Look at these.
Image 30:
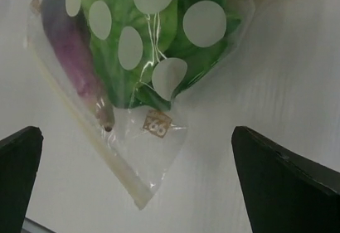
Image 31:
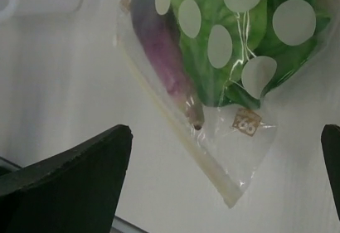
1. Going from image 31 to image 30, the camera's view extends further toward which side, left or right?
right
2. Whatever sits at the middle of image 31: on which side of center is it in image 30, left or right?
left
